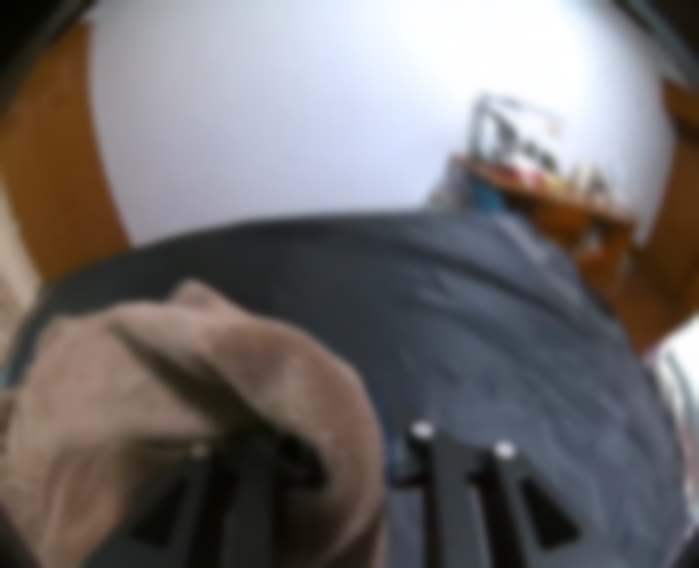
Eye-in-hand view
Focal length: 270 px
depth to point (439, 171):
1.46 meters
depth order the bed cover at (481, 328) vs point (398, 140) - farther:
Point (398, 140)
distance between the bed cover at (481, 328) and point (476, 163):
1.47 meters
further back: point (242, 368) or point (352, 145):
Point (352, 145)
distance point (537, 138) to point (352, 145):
1.32 meters
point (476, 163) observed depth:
1.31 meters
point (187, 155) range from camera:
1.17 meters
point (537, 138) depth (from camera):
1.27 meters
